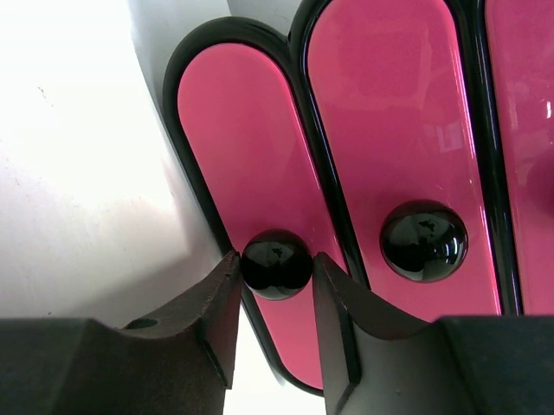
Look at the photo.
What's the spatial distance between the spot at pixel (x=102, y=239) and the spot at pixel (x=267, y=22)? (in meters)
around 0.269 m
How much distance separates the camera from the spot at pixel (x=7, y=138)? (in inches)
around 3.4 in
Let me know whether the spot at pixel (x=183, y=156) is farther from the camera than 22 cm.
no
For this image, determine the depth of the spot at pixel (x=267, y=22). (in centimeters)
around 30.4 cm
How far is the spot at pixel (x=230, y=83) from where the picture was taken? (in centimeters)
around 13.5 cm
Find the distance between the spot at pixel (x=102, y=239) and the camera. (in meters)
around 0.109 m
